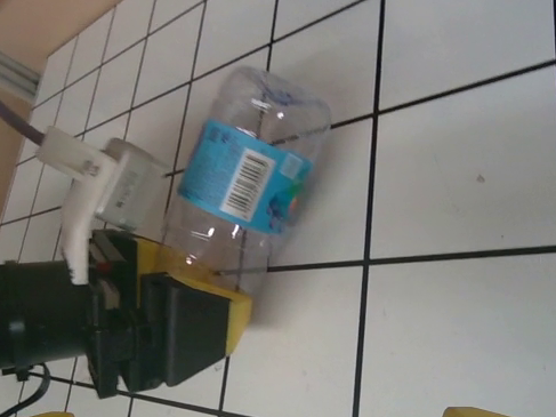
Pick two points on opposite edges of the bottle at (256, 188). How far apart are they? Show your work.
Physical span ≈ 7.2 cm
Endpoints: (190, 162), (298, 205)
Span in the image = √((298 - 190)² + (205 - 162)²) = 116 px
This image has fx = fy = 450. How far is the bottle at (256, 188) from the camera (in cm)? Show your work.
Depth = focal length · physical span / span in the image = 450 · 7.2 / 116 = 27.9 cm
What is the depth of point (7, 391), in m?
0.516
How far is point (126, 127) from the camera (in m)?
0.504
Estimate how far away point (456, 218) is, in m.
0.239
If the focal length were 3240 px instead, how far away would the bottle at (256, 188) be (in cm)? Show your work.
Depth = focal length · physical span / span in the image = 3240 · 7.2 / 116 = 201.1 cm
